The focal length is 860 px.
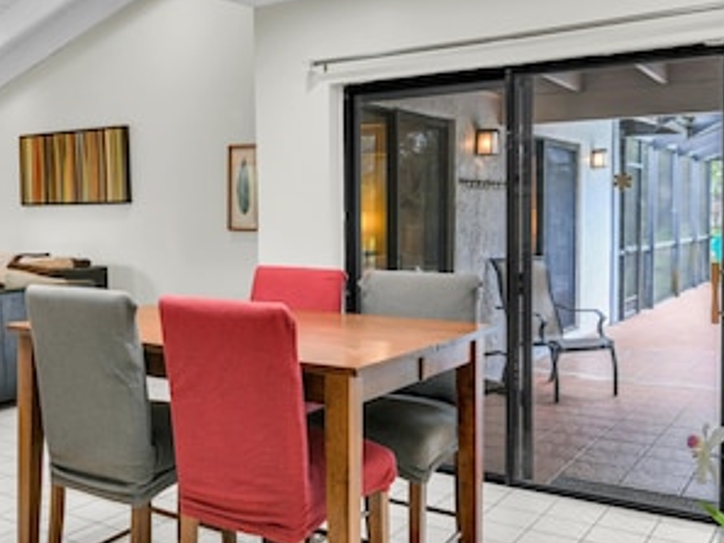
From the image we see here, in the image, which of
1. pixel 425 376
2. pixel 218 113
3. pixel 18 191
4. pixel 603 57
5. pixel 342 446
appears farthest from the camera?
pixel 18 191

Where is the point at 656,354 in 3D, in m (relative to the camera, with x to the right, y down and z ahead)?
(1.48, 0.42, 4.83)

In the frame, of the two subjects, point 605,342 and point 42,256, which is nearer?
point 605,342

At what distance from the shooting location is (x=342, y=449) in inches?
93.0

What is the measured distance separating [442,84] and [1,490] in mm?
2897

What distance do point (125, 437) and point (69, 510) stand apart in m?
1.50

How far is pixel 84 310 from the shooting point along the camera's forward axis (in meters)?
2.45

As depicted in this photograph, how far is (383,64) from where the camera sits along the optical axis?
14.4 ft

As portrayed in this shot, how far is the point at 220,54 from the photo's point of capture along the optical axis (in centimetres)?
686

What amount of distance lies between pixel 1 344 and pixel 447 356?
3.55 metres

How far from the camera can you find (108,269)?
758cm

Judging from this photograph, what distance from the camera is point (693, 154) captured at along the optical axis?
4045mm

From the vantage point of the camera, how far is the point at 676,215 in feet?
14.3

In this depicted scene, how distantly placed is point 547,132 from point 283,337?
2.44 m

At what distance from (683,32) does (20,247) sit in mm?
6459

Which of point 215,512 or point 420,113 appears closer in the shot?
point 215,512

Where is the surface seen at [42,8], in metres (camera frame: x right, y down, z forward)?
(-2.67, -2.22, 6.82)

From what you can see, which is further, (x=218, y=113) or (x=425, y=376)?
(x=218, y=113)

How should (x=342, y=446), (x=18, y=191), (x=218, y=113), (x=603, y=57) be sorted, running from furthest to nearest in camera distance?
(x=18, y=191), (x=218, y=113), (x=603, y=57), (x=342, y=446)

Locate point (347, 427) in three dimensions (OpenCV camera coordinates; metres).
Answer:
(-0.05, 0.41, 2.36)

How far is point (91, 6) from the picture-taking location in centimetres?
742

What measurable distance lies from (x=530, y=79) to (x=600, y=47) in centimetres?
36

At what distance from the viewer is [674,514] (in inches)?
156
